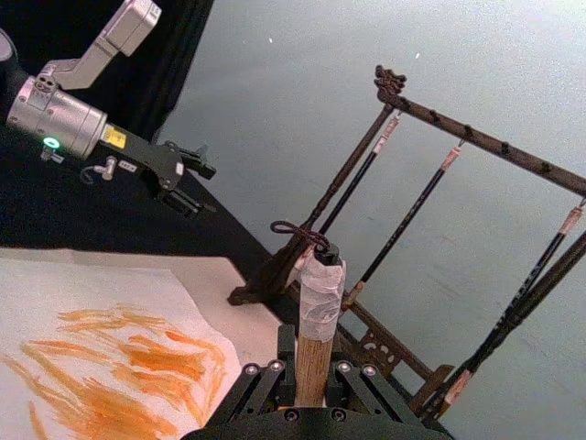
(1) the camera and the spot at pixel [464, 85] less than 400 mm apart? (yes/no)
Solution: no
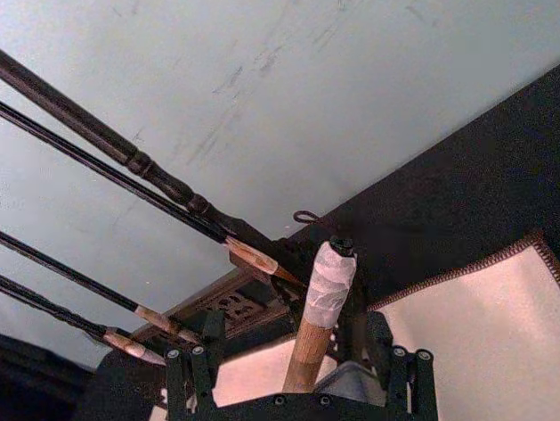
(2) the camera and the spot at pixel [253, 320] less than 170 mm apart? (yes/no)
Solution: no
